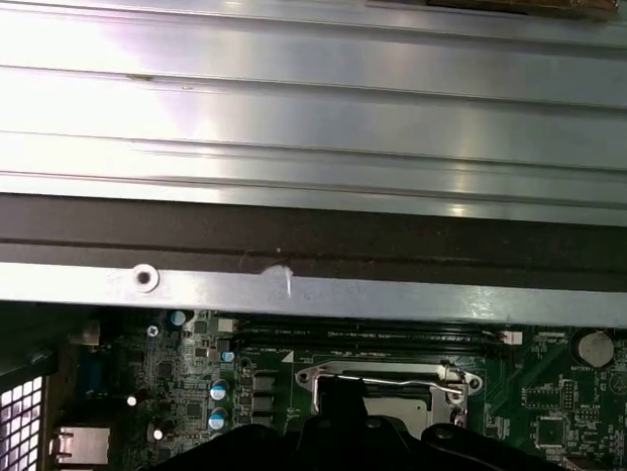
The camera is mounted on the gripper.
1. In this picture, how far from the camera is the point at 47,425?
176 millimeters
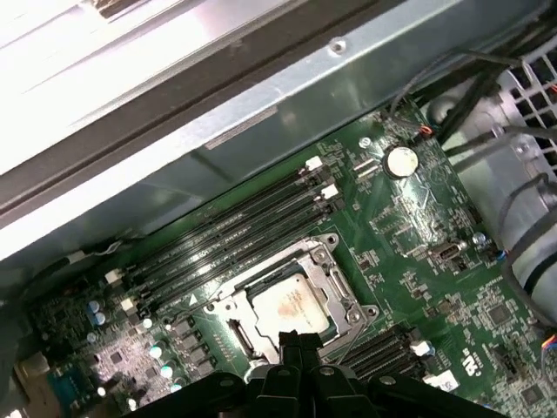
2. In this picture, how far from the camera is the point at 49,130?
261 millimeters
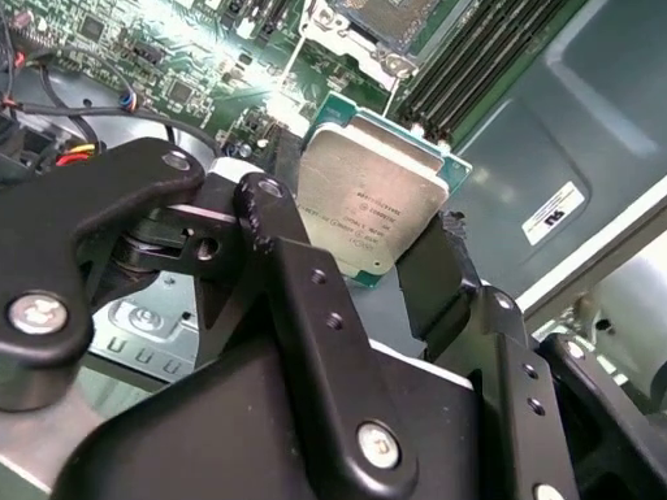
3. In this picture, how far from the camera is the point at 294,40?
286 millimeters
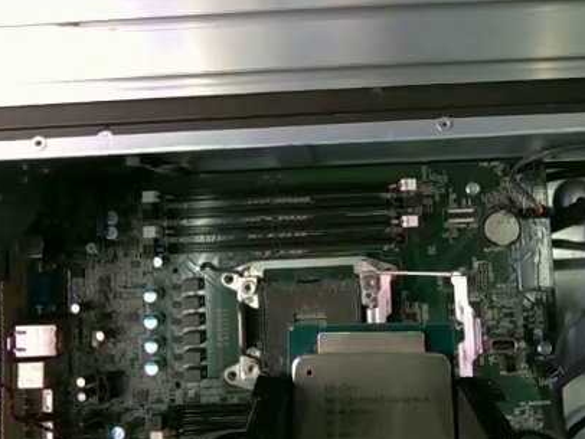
4. In this picture, how far from the camera is the point at 332,108?
188 millimeters
